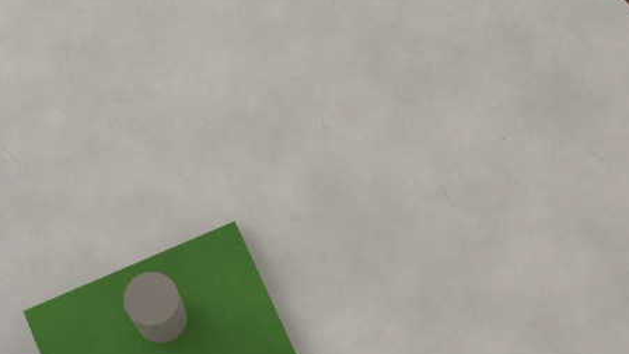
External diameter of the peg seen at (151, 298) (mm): 28
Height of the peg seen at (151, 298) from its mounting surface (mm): 49
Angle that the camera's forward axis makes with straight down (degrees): 19
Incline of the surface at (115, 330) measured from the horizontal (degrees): 0
